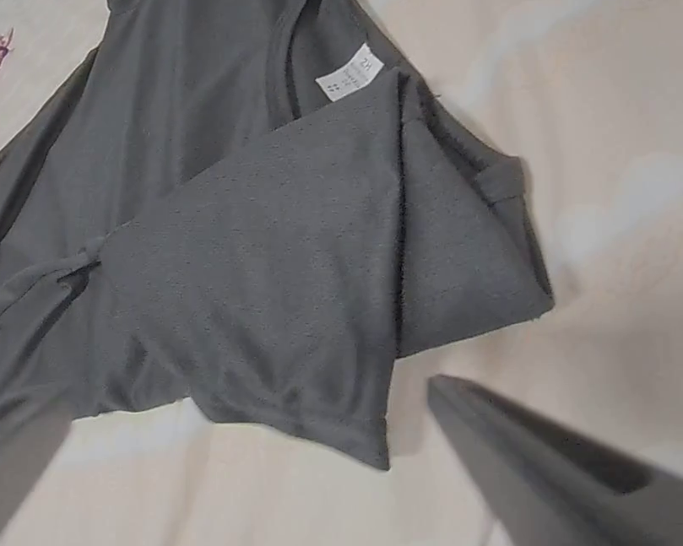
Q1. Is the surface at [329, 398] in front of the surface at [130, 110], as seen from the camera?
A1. yep

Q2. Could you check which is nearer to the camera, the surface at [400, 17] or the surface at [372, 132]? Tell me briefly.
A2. The surface at [372, 132].

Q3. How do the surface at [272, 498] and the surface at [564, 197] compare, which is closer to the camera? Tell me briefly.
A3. The closer one is the surface at [564, 197].

